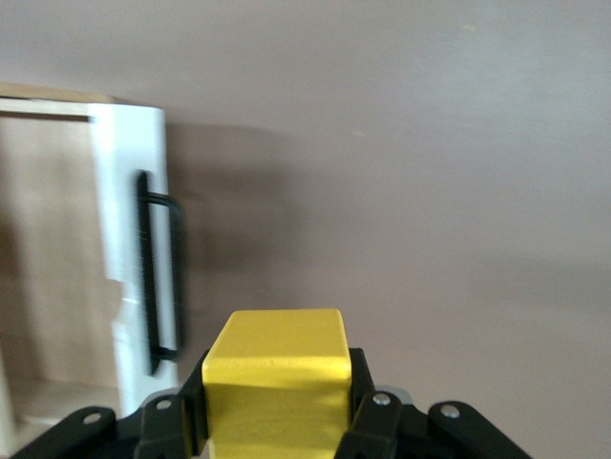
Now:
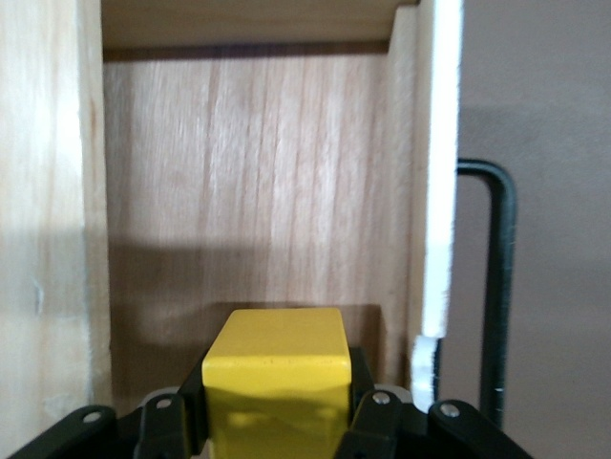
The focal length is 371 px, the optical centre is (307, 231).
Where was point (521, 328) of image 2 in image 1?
[289, 270]
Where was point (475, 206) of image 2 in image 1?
[260, 191]
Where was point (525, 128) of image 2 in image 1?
[289, 142]
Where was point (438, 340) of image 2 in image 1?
[138, 279]
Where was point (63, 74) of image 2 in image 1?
out of view
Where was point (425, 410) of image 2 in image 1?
on the gripper
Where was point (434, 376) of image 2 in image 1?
[143, 294]
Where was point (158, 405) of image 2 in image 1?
on the gripper
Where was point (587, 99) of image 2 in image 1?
[327, 125]
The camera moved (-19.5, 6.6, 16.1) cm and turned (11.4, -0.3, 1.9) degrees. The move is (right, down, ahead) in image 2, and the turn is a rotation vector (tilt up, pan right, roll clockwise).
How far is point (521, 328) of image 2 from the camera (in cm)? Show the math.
Same point in image 1: (289, 270)
Lens distortion: small
With the camera's turn undone = (289, 270) rotated by (-11.4, 0.3, -1.9) degrees = (293, 348)
Parallax in x = 293 − 521 = -228 px
Pixels from centre = 293 − 307 = -14 px
Depth = (focal length × move right − pixels from centre × move ahead) ÷ parallax = (371 × (-19.5) − (-14) × 16.1) ÷ (-228) = (-7234.5 − (-225.4)) ÷ (-228) = -7009.1 ÷ (-228) = 30.7 cm
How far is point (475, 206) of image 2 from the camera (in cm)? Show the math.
Same point in image 1: (260, 191)
Lens distortion: small
With the camera's turn undone = (260, 191) rotated by (-11.4, 0.3, -1.9) degrees = (262, 267)
Parallax in x = 262 − 475 = -213 px
Pixels from centre = 262 − 307 = -45 px
Depth = (focal length × move right − pixels from centre × move ahead) ÷ parallax = (371 × (-19.5) − (-45) × 16.1) ÷ (-213) = (-7234.5 − (-724.5)) ÷ (-213) = -6510 ÷ (-213) = 30.6 cm
